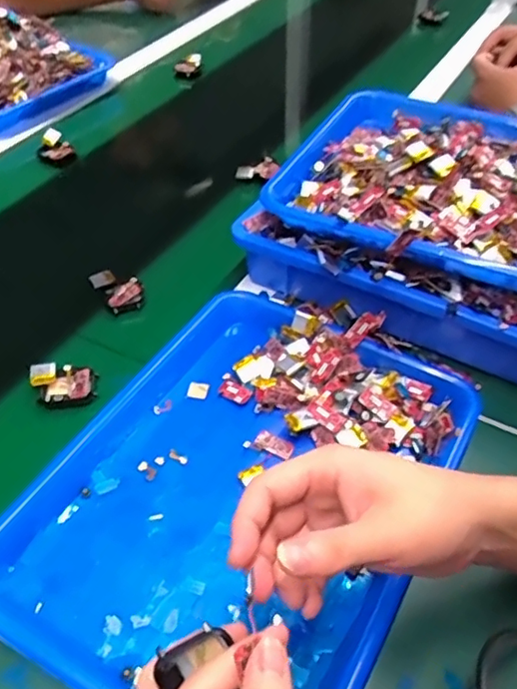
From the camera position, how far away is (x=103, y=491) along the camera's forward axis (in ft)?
1.36

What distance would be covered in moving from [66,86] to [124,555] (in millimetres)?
693

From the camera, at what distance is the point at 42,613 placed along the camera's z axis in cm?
35.0

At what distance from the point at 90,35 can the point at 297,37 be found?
0.46 metres

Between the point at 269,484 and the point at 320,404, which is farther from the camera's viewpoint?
the point at 320,404

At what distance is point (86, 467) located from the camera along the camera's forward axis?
42.5 centimetres

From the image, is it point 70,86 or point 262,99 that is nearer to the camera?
point 70,86

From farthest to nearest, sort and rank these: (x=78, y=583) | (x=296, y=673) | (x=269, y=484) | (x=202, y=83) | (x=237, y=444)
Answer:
1. (x=202, y=83)
2. (x=237, y=444)
3. (x=78, y=583)
4. (x=296, y=673)
5. (x=269, y=484)

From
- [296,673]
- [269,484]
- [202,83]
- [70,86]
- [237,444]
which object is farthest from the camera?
[202,83]

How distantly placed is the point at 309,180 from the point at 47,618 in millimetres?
425

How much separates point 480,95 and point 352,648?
719 millimetres

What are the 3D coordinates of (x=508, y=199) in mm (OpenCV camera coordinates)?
(204, -117, 477)

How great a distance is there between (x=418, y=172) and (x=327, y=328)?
0.528 feet

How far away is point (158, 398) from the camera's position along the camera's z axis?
47.5 centimetres

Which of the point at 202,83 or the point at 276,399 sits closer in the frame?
the point at 276,399

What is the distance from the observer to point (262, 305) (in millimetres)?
519

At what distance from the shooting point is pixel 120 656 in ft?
1.09

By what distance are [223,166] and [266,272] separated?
103.2cm

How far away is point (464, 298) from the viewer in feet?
1.57

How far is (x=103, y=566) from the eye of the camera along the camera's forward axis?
375mm

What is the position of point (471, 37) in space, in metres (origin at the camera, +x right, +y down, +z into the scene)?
(0.427, -0.608, 1.201)

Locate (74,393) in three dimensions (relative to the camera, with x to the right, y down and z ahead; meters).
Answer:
(-0.152, 0.042, 0.478)

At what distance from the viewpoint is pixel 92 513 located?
40.2 centimetres
